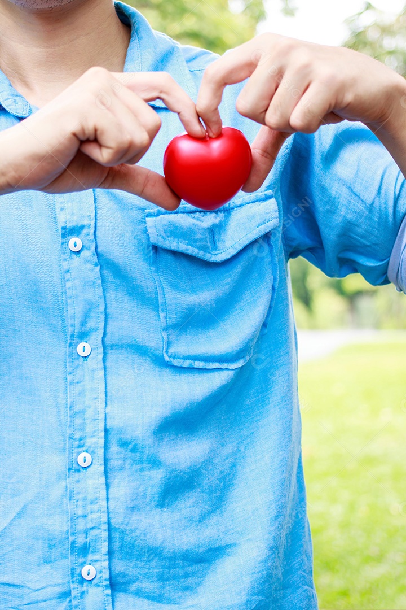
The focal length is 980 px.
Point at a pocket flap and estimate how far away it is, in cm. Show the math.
Pixel: (213, 227)
Edge pixels: (150, 236), (278, 217)
Apparent size = sqrt((278 - 150)^2 + (236 - 217)^2) = 129 px
True size ≈ 11.4 cm
Depth = focal length * true size / apparent size = 980 * 11.4 / 129 = 86.6 cm
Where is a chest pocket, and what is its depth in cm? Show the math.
Pixel: (213, 279)
Edge pixels: (201, 367), (224, 208)
Apparent size = sqrt((224 - 201)^2 + (367 - 208)^2) = 161 px
True size ≈ 14.0 cm
Depth = focal length * true size / apparent size = 980 * 14.0 / 161 = 85.2 cm
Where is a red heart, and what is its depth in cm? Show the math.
Pixel: (207, 167)
Edge pixels: (166, 178), (251, 155)
Apparent size = sqrt((251 - 166)^2 + (178 - 155)^2) = 88 px
True size ≈ 7.1 cm
Depth = focal length * true size / apparent size = 980 * 7.1 / 88 = 79.1 cm
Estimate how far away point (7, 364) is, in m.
0.83
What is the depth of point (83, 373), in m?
0.82
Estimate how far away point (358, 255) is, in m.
0.89
